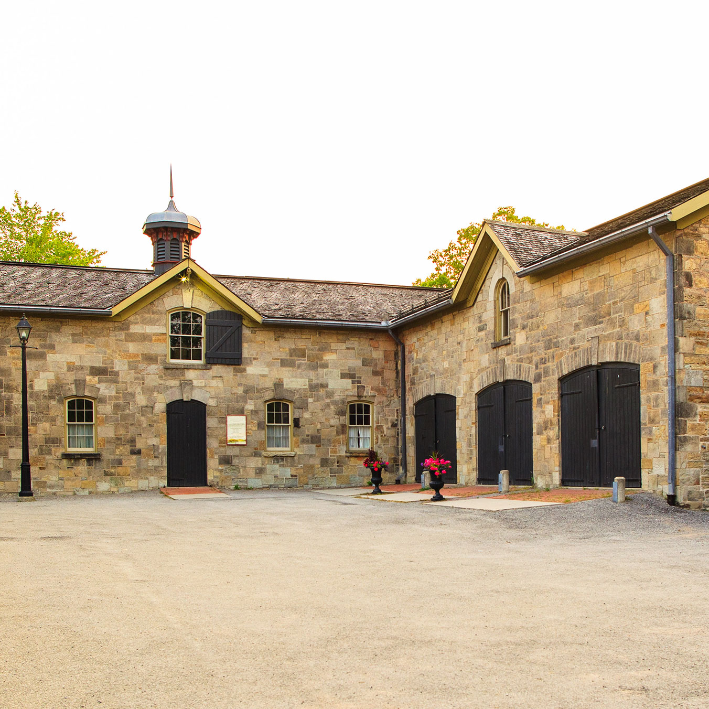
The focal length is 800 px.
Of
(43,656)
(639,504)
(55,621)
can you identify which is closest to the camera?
(43,656)

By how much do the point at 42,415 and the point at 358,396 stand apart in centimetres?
931

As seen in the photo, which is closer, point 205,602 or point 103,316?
point 205,602

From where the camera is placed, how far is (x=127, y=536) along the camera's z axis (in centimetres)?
1188

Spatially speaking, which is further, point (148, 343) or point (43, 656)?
point (148, 343)

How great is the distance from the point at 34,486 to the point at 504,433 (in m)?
12.9

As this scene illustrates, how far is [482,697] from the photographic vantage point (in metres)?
4.46

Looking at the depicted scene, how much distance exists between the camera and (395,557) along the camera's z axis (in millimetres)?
9578

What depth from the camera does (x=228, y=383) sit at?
24094 millimetres

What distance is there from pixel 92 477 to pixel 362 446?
816 centimetres

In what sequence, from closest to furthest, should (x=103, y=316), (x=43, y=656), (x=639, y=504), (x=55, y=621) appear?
(x=43, y=656)
(x=55, y=621)
(x=639, y=504)
(x=103, y=316)

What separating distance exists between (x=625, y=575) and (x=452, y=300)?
44.2ft

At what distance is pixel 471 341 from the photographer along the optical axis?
21078 millimetres

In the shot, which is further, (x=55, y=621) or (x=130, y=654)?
(x=55, y=621)

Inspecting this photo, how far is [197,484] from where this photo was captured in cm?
2359

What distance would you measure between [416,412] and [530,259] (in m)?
7.71

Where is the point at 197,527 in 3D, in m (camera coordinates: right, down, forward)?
(-2.58, 2.85, 13.25)

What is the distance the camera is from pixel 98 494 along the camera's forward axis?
22.5 metres

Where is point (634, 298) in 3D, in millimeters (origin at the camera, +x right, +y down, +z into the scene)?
(5241, -1044, 15047)

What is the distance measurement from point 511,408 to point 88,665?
15.2m

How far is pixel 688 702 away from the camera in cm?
433

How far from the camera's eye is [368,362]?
25.6 m

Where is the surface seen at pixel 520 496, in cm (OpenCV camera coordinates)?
(333, 285, 1611)
